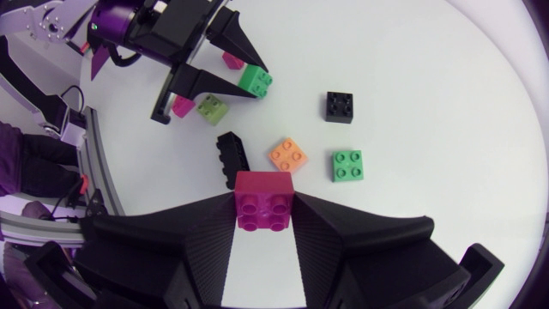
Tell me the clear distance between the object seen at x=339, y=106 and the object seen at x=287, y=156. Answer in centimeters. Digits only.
5

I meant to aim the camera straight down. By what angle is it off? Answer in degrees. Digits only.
17

